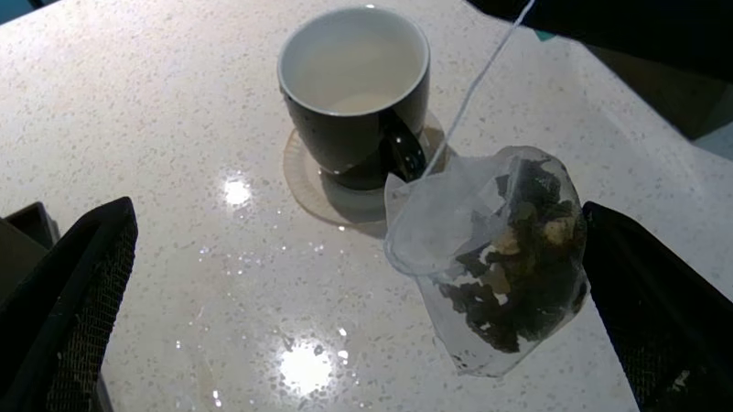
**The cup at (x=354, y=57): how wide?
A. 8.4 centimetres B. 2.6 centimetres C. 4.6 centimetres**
A. 8.4 centimetres

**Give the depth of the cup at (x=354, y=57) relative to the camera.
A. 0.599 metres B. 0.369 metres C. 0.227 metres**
B. 0.369 metres

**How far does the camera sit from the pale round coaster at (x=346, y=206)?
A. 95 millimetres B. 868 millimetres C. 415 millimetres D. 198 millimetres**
C. 415 millimetres

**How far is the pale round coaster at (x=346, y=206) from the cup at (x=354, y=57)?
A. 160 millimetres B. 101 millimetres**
B. 101 millimetres

